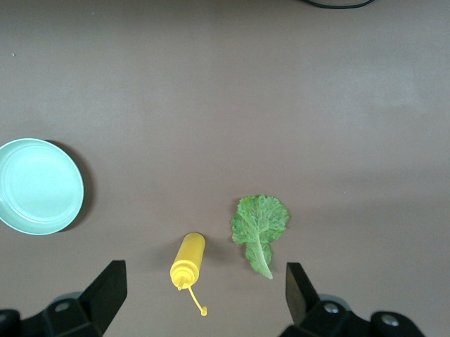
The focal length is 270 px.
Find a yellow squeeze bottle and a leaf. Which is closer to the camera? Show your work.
Yellow squeeze bottle: pixel (185, 270), depth ≈ 43.1 cm
Leaf: pixel (261, 217), depth ≈ 55.2 cm
Depths: 43.1 < 55.2
Answer: yellow squeeze bottle
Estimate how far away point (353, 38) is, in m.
0.519
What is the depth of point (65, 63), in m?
0.531
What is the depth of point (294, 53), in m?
0.524
